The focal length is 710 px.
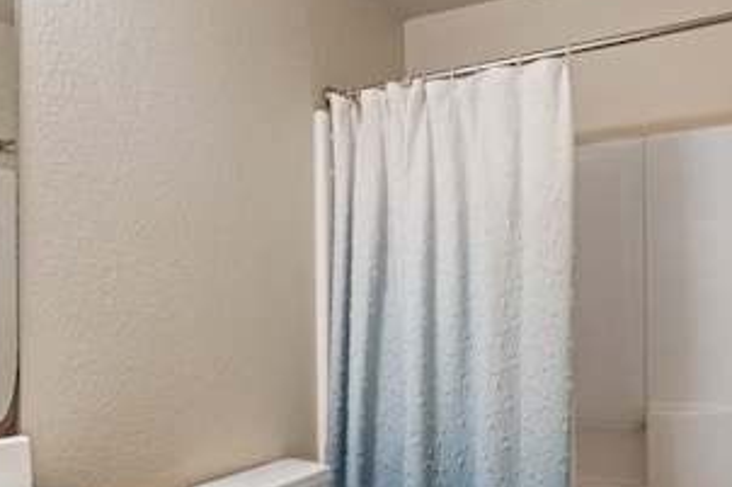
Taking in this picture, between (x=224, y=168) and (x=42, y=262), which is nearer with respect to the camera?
(x=42, y=262)

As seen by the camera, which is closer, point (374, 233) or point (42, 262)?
point (42, 262)

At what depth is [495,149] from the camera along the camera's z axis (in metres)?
1.98

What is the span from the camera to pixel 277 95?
210 cm

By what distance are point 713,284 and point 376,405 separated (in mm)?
1320

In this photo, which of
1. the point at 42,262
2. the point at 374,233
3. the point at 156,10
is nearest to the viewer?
the point at 42,262

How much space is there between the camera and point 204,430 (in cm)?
166

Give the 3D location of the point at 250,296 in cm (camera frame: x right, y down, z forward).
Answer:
(-30, 15, 189)

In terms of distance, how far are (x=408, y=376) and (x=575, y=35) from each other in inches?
60.9

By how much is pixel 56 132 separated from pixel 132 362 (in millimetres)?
476

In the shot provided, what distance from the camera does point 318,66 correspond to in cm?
234

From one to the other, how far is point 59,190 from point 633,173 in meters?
2.01

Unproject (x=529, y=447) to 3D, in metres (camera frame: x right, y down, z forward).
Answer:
(0.43, 0.54, 1.79)

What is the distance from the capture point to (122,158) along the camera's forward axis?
153 cm

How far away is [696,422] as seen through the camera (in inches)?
94.3

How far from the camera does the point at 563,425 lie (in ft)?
5.78

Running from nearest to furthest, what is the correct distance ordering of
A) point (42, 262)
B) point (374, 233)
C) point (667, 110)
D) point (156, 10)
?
point (42, 262), point (156, 10), point (374, 233), point (667, 110)

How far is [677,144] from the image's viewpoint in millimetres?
2565

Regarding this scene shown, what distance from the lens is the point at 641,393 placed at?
2516 mm

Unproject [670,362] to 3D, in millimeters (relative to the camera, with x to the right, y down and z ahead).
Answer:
(1105, 434, 2487)

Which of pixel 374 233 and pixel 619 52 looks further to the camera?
pixel 619 52

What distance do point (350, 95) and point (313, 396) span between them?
94 cm

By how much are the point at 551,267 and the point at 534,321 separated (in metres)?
0.15
